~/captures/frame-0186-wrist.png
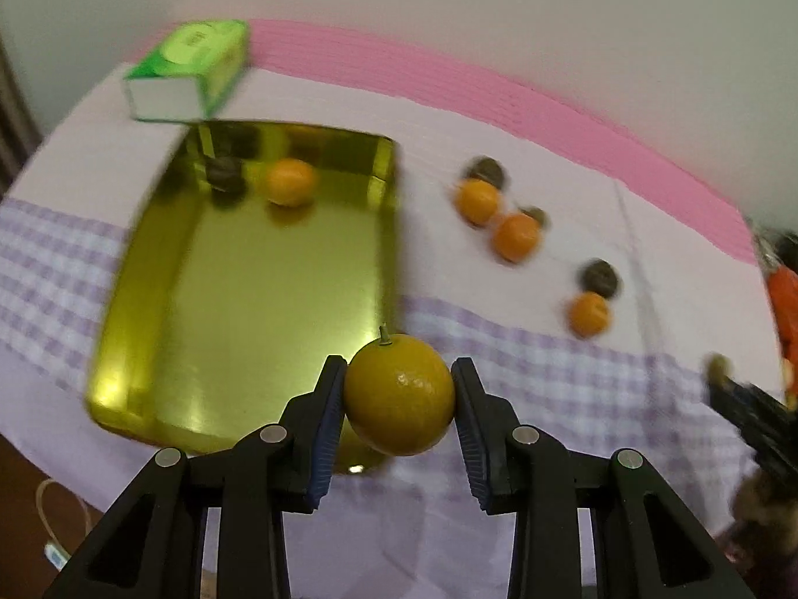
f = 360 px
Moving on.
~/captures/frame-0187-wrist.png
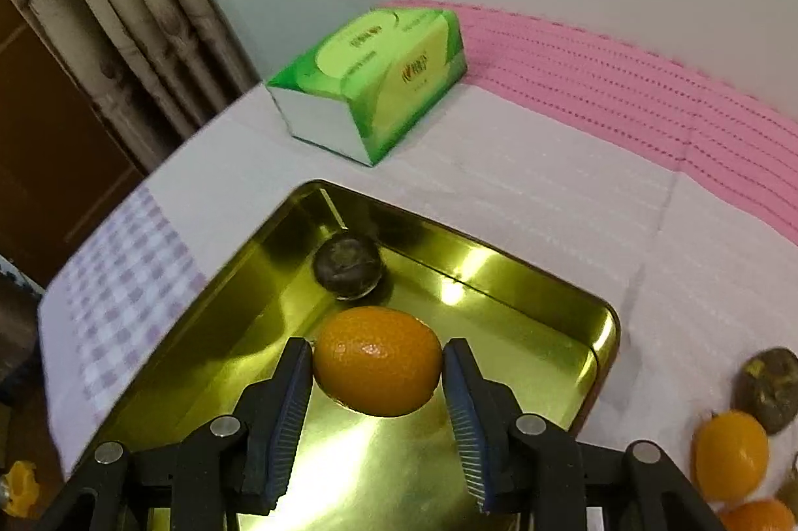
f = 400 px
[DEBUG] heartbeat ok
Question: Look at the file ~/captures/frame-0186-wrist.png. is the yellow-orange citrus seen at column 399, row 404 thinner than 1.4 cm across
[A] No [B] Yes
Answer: [A]

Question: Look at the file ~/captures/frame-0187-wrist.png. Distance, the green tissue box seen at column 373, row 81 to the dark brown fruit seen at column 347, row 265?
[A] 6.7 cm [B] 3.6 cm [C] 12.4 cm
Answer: [C]

